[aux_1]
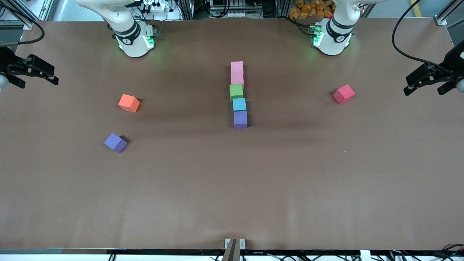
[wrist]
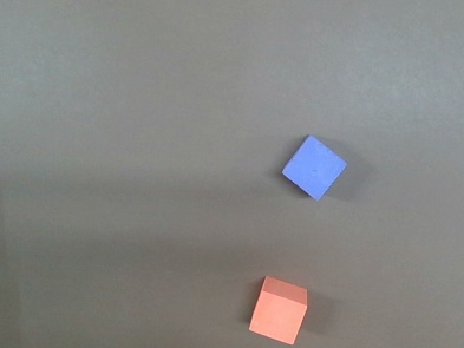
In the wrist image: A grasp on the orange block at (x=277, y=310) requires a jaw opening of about 7 centimetres.
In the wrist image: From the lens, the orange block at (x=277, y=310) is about 60 centimetres away.
